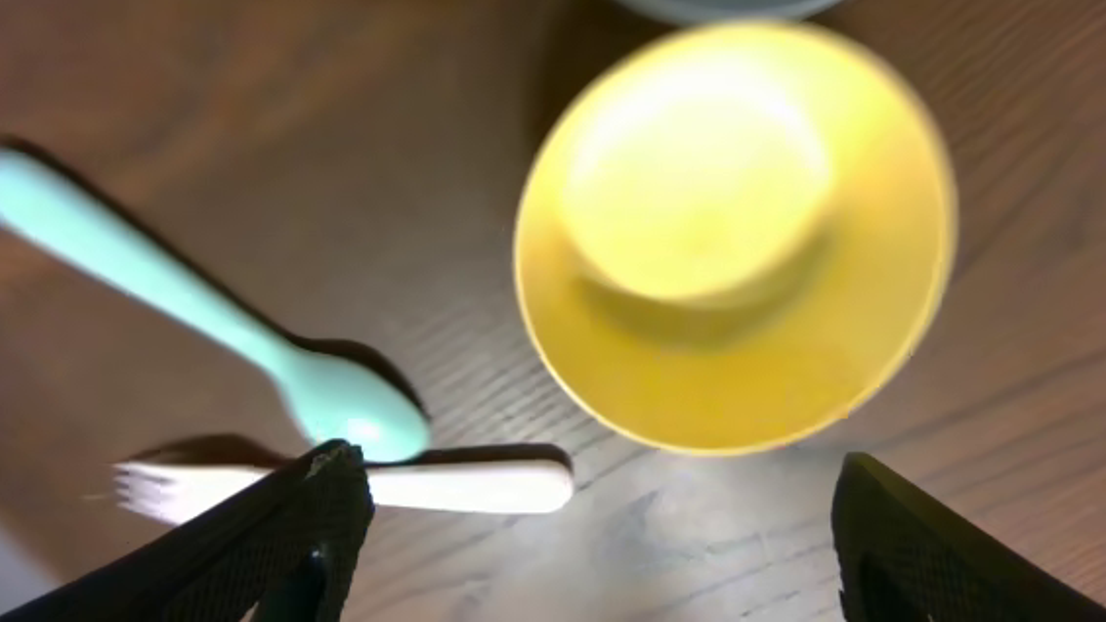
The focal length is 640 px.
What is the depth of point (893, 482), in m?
0.08
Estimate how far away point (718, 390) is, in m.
0.20
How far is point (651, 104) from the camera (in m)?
0.19
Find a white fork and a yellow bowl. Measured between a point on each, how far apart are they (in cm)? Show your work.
White fork: pixel (170, 493), depth ≈ 22.3 cm
Yellow bowl: pixel (722, 351), depth ≈ 21.0 cm
Gap in the image plane ≈ 20.0 cm
Depth gap = 22.3 − 21.0 = 1.3 cm
Straight-line distance = √(gap in the image plane² + depth gap²) = √(20.0² + 1.3²) = 20.0 cm
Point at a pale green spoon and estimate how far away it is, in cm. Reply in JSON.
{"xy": [339, 398], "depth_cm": 20.7}
